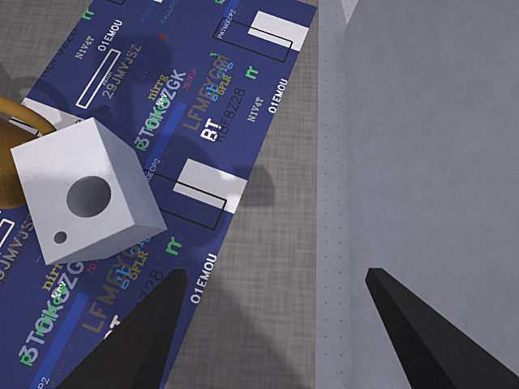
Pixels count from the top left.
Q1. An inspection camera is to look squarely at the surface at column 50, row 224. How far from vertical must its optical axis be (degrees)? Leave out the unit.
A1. 0

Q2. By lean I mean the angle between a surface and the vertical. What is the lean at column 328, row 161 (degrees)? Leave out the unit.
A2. 90

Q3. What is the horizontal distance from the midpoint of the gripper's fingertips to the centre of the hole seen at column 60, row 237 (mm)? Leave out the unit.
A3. 134

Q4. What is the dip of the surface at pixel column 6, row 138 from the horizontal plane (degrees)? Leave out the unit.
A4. 90

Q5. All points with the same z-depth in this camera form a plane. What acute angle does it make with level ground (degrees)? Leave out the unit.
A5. 12

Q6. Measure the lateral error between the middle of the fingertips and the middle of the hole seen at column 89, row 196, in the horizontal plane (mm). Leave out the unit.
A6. 128

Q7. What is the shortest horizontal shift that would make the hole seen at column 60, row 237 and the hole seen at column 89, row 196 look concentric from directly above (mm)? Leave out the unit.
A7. 30

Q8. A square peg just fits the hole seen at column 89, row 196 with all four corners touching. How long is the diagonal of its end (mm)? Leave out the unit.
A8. 28

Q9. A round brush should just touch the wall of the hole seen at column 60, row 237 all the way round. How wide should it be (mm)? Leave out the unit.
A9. 8

